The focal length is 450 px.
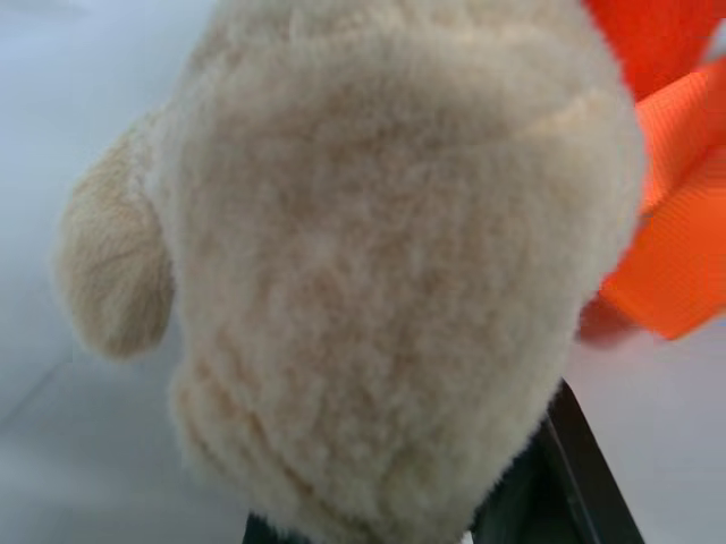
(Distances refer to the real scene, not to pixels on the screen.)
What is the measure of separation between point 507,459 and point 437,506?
11 mm

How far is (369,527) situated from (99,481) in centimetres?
8.9

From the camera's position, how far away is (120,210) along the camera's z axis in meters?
0.084

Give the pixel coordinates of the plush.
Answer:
(386, 261)

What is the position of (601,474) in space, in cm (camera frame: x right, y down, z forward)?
(3.1, 2.6, 5.8)

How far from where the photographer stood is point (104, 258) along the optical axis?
0.083 meters

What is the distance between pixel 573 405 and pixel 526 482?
0.042 feet

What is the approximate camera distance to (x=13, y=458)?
0.371 ft

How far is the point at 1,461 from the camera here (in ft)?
0.369

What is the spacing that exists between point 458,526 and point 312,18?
6.7 cm

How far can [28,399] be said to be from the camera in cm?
12.1

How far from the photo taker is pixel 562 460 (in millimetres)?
57

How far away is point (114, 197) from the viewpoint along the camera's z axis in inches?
3.41

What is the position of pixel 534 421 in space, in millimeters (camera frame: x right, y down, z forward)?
(22, 19, 58)

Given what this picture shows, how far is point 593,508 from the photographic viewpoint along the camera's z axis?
0.054m
